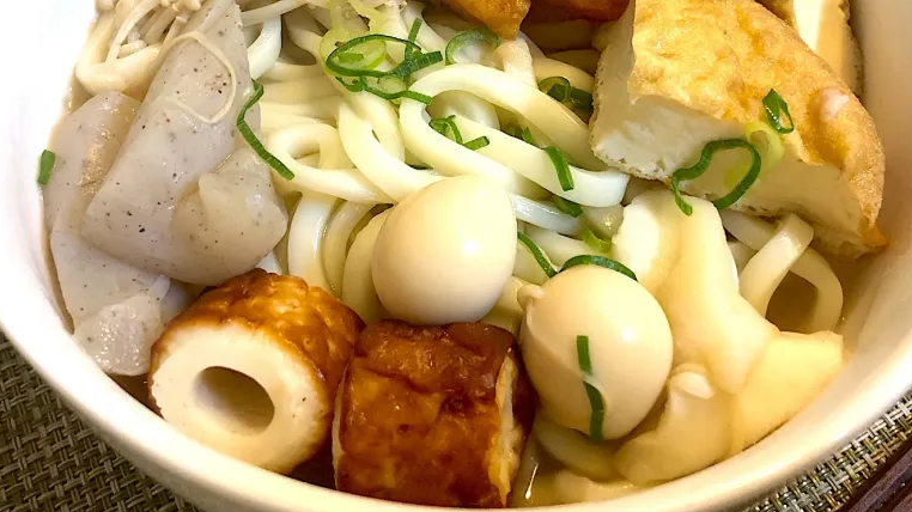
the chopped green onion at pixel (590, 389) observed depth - 228 mm
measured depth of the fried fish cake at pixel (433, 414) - 223 mm
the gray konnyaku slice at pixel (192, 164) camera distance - 252 mm
